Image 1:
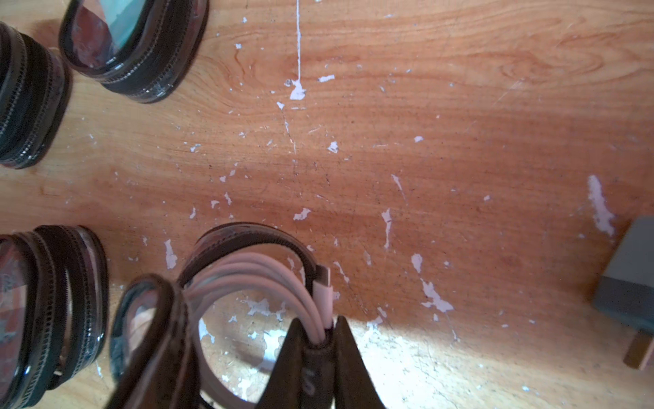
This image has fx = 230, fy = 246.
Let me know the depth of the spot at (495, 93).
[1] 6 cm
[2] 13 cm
2
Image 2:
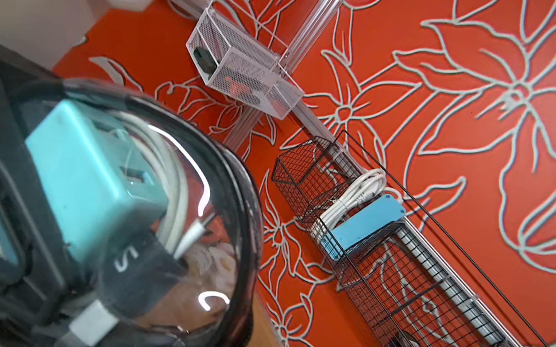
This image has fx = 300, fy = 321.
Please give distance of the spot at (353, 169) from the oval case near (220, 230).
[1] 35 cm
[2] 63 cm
2
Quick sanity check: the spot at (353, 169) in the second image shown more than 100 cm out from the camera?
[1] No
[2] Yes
1
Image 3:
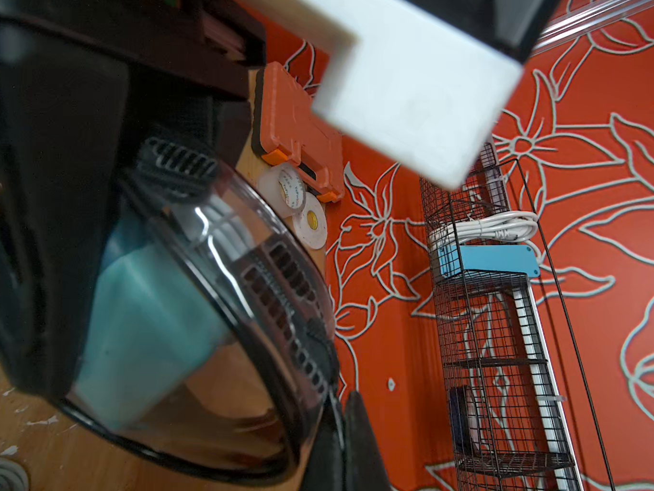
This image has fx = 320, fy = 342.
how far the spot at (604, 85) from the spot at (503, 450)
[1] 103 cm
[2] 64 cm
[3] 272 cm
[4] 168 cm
2
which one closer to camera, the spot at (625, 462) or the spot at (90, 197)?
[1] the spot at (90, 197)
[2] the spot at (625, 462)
1
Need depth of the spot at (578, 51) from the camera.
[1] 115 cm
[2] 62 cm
2
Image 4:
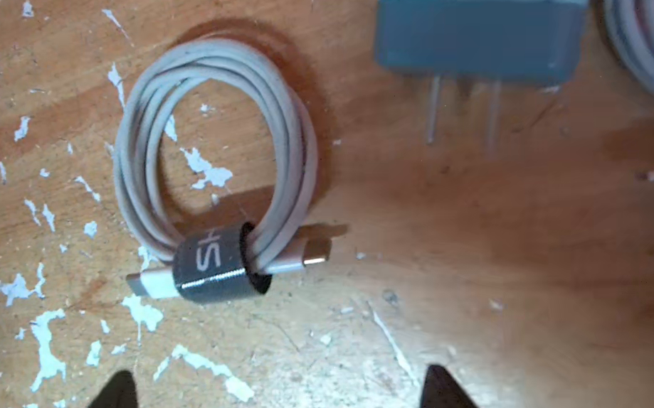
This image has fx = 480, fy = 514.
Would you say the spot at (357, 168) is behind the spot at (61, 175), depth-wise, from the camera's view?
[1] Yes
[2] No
2
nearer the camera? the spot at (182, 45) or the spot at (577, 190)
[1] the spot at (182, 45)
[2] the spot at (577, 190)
2
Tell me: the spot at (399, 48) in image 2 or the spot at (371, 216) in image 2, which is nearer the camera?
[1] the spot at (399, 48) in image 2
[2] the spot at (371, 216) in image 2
2
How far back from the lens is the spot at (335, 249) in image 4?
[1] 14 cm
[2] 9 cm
1
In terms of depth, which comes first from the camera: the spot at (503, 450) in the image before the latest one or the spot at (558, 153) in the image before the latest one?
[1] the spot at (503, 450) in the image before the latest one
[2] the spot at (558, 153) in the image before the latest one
1
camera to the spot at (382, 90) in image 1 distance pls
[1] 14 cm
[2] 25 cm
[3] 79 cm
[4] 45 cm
1
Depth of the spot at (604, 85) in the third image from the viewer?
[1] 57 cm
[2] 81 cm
1
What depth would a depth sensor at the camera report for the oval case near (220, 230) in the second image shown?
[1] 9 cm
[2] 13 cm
1
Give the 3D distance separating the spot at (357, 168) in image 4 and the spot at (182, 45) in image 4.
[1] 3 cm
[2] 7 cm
2
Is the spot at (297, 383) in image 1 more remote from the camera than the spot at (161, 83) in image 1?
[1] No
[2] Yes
1
